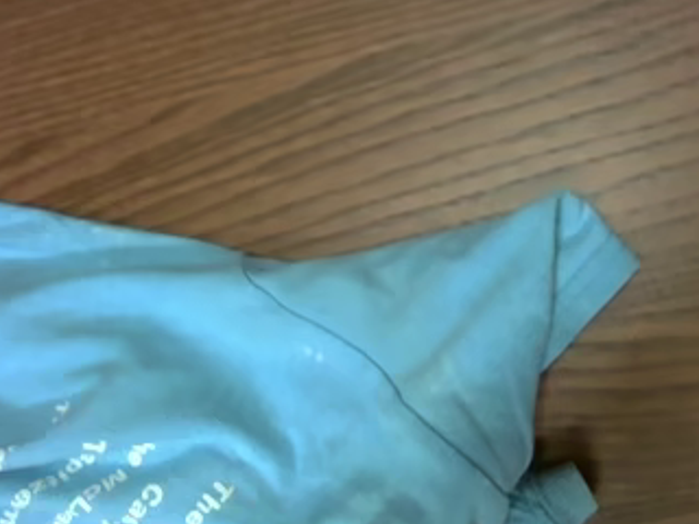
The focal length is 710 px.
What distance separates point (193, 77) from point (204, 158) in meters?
0.035

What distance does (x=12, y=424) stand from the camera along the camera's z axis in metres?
0.297

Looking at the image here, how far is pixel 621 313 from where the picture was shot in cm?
25.9

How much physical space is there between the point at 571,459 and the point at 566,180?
10.8cm

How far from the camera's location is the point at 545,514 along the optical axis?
0.824ft

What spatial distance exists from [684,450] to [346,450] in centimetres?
12.8

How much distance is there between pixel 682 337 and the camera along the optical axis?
25.2 centimetres

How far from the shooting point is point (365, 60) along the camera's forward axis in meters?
0.294

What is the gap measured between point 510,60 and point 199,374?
174mm

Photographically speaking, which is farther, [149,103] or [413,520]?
[149,103]

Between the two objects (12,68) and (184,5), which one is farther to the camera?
(12,68)

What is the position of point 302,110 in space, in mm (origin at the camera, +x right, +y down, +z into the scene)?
(-18, -62, 302)

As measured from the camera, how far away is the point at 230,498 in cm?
27.7

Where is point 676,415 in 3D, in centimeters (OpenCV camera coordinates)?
(12.3, 5.8, 25.2)

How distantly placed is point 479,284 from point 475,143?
0.057 m

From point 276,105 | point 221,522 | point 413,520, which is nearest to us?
point 413,520

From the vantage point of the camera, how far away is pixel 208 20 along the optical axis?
12.46 inches

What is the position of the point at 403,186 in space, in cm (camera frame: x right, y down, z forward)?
(2.2, -3.0, 28.8)

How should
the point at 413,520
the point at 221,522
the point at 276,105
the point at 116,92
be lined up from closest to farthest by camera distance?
the point at 413,520
the point at 221,522
the point at 276,105
the point at 116,92

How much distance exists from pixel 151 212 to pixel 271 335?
0.083 metres

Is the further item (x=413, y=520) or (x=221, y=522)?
(x=221, y=522)

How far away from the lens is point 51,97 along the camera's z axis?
0.340 m

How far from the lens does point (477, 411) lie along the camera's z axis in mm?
255
